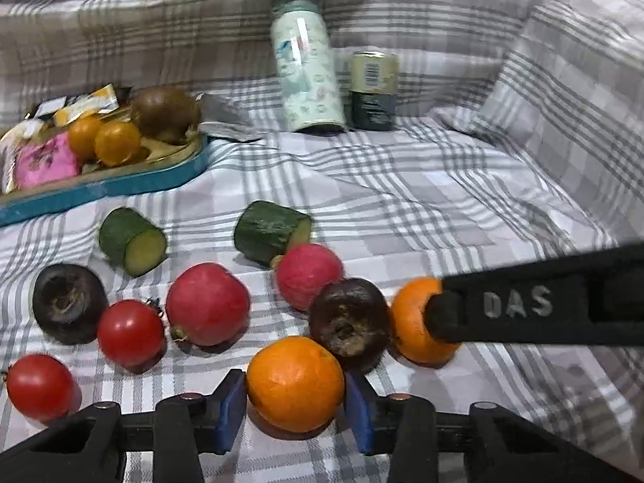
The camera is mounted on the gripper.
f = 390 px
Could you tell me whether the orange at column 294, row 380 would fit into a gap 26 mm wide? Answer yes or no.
no

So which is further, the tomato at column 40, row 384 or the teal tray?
teal tray

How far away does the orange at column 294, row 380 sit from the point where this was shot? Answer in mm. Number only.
133

